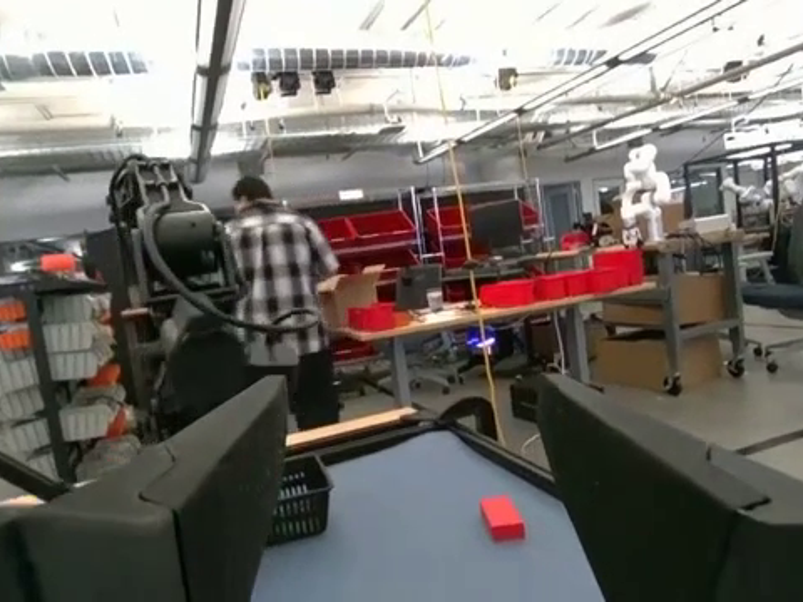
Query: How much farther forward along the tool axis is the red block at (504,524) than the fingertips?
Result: 296 millimeters ahead.
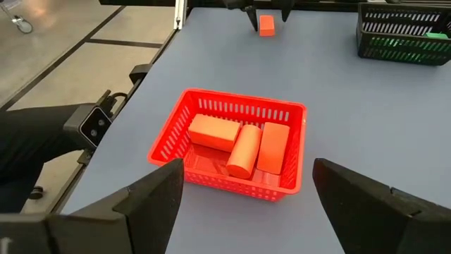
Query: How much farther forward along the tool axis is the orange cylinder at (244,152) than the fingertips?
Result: 130 millimeters ahead.
